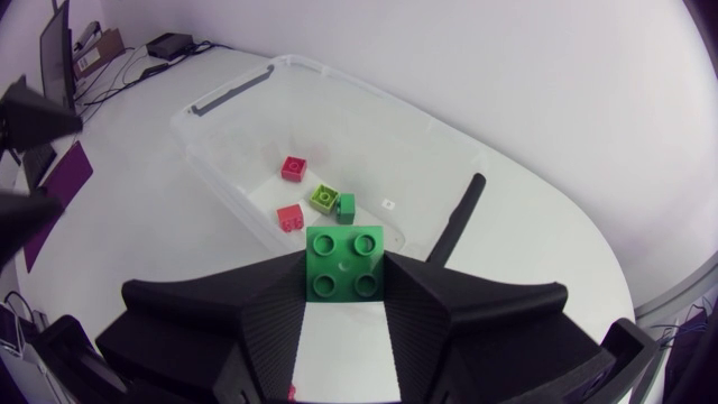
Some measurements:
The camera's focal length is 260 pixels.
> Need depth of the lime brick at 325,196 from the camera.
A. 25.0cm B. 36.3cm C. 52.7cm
B. 36.3cm
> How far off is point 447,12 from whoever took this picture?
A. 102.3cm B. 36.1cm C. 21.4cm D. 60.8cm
B. 36.1cm
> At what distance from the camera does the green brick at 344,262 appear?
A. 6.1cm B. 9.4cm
B. 9.4cm
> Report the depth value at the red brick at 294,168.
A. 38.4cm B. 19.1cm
A. 38.4cm
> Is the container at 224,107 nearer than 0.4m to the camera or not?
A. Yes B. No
A. Yes
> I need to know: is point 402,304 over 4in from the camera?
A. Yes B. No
B. No
